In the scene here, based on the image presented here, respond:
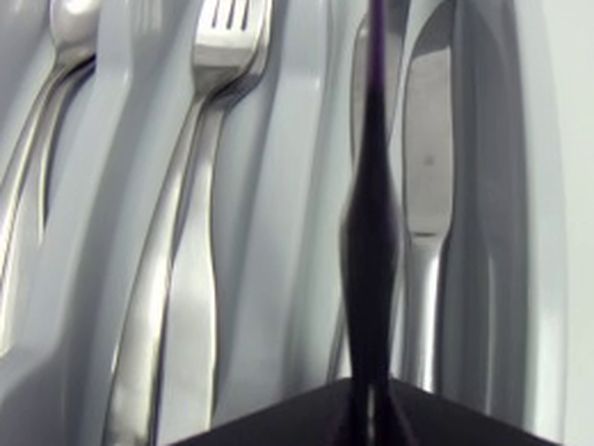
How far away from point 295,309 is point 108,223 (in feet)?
0.219

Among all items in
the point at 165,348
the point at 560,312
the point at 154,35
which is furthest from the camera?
the point at 154,35

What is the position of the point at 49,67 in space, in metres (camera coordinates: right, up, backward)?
(-0.107, 0.066, -0.196)

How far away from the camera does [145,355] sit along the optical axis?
0.482 ft

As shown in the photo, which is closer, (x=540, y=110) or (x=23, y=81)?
(x=540, y=110)

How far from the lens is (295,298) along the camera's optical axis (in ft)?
0.438

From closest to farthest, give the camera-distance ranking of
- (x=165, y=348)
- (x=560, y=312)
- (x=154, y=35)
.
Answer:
(x=560, y=312)
(x=165, y=348)
(x=154, y=35)

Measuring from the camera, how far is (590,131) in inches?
6.90

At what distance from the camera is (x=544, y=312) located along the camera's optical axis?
100 millimetres

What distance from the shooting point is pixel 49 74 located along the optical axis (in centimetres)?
19.5

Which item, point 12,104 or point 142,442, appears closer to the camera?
point 142,442

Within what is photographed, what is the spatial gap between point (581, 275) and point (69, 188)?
0.167 meters

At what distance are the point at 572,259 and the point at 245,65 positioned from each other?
0.134 m

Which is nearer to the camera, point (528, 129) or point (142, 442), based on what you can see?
point (528, 129)

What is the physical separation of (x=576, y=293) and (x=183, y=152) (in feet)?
0.455

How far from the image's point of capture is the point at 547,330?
9.9cm

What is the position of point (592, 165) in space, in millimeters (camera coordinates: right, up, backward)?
(108, 23, -170)

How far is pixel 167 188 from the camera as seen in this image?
165 millimetres

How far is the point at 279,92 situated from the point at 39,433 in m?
0.120

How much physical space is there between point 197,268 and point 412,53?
0.360 feet

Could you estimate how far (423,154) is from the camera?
166mm

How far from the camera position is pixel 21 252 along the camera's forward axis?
166 millimetres

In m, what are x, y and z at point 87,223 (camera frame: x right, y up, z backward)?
(-0.062, 0.001, -0.146)
